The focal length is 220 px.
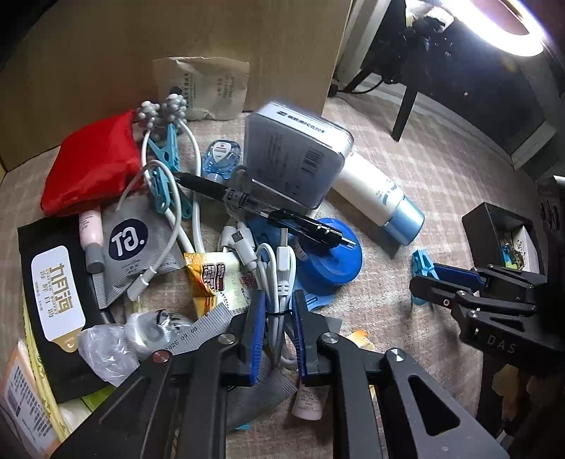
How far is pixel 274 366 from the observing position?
10.5 centimetres

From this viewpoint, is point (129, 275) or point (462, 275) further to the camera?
point (462, 275)

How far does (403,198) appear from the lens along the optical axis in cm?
16.1

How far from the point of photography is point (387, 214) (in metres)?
0.159

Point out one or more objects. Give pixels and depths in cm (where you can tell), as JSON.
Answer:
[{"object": "black container", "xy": [494, 226]}, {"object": "blue cap", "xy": [405, 220], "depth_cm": 15.7}, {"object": "blue round disc", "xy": [329, 254], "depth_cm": 14.1}, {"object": "grey tin", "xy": [300, 158], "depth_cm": 12.5}, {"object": "black pen", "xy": [253, 204], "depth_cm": 13.9}, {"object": "bundled white cable", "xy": [280, 281]}]

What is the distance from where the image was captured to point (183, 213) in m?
0.150

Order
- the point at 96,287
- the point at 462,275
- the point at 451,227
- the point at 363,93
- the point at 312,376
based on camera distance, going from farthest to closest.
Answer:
the point at 363,93, the point at 451,227, the point at 462,275, the point at 96,287, the point at 312,376

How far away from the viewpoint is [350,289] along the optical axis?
0.508 ft

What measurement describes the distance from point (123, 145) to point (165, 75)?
0.084 metres

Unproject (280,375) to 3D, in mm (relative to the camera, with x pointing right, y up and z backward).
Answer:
(0, -76, -104)

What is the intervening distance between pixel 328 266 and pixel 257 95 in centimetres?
18.7

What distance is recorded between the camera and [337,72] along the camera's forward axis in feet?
0.878

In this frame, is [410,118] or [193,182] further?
[410,118]

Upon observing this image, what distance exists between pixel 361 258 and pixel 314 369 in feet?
0.343

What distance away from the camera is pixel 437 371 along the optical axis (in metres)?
0.137

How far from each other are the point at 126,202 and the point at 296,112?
0.147m

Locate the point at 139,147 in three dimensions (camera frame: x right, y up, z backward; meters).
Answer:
(-0.131, 0.085, -0.157)

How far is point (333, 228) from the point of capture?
0.450 ft
